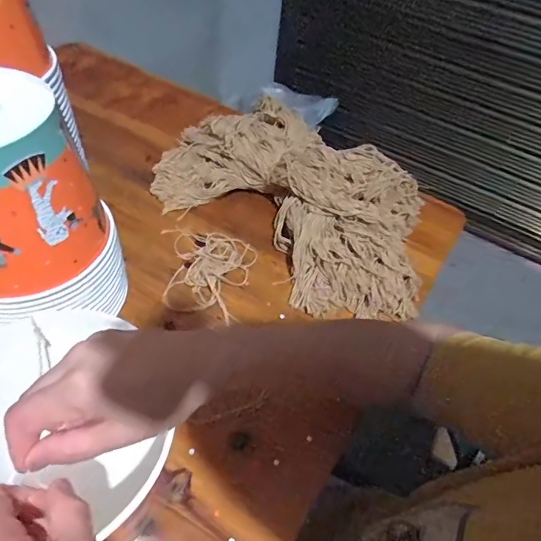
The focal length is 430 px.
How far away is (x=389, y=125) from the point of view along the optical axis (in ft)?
1.752

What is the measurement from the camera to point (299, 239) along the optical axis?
1.746 ft

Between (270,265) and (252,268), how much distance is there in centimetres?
2.4

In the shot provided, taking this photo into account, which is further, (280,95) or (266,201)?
(280,95)

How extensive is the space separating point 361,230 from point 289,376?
0.674 ft

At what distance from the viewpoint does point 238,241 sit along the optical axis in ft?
1.850

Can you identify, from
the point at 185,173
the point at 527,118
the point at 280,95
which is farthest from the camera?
the point at 280,95

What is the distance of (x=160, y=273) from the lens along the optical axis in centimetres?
53.5

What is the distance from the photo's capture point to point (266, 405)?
0.416m

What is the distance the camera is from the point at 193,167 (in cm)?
62.9

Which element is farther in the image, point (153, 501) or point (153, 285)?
point (153, 285)

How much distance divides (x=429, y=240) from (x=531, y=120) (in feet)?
0.816

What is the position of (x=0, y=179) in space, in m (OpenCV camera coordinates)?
(-0.192, -0.065, 0.303)

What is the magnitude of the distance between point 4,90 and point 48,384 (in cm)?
25.1

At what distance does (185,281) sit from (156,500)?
0.774 feet

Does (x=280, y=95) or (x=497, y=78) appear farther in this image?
(x=280, y=95)

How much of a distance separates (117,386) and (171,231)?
0.345 m

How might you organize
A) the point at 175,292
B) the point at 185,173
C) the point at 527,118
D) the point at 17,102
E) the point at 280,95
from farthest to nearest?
the point at 280,95, the point at 185,173, the point at 175,292, the point at 527,118, the point at 17,102

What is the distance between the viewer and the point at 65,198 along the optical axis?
353mm

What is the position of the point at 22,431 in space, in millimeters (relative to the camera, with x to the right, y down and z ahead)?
(-139, 91, 240)

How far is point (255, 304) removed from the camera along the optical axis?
0.507 m

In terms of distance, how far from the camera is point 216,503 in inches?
14.77

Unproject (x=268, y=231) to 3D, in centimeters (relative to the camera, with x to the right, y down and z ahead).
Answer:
(-0.3, -5.6, 61.6)
